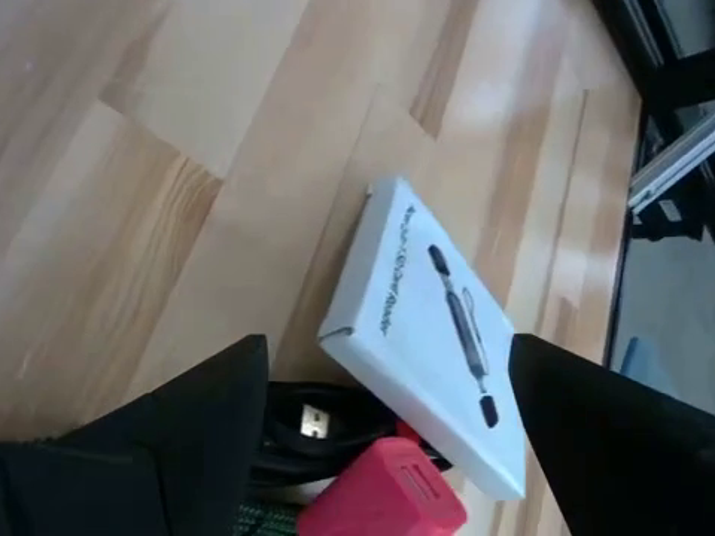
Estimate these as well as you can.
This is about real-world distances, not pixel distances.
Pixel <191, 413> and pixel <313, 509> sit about 98 millimeters from each other.
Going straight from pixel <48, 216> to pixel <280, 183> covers 75 millimeters.
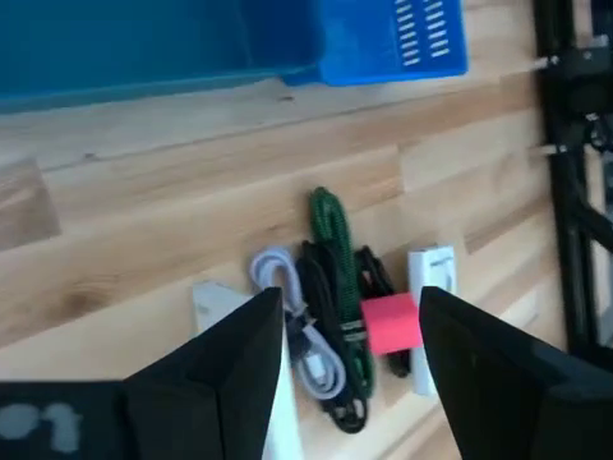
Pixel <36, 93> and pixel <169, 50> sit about 105 millimeters from each other.
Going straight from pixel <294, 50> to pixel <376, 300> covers 179 millimeters.
